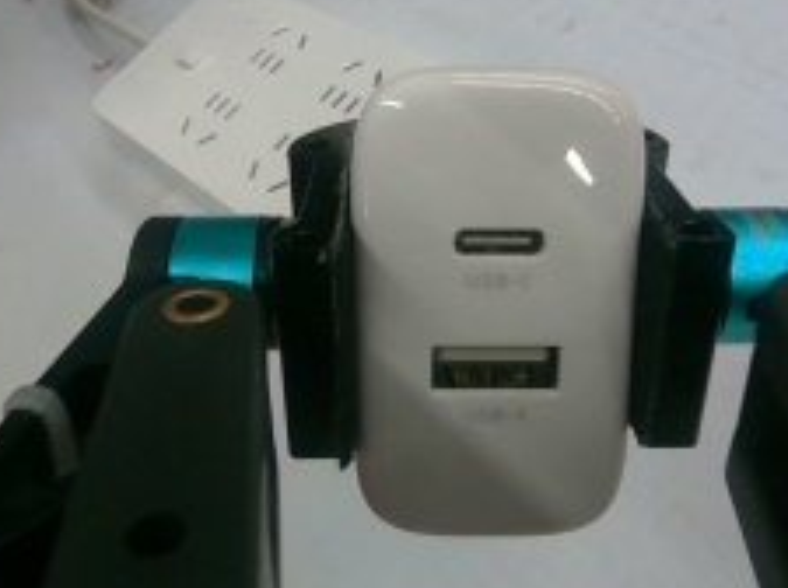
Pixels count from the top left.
If the robot grabbed the strip when it meant to grab the white USB charger, did it err to the left or right?
[A] left
[B] right
=> A
Going straight to the white USB charger from the strip, does the wrist move toward the image's left or right side?
[A] left
[B] right
=> B
A rangefinder aimed at the strip accidentally measured the white USB charger instead. Is the resulting reading for the strip too high or too low?
[A] too low
[B] too high
=> A
Suppose the lens is sharp at the distance of the strip. Is the white USB charger blurry from being in front of the focus or behind the focus?
[A] behind the focus
[B] in front of the focus
=> B
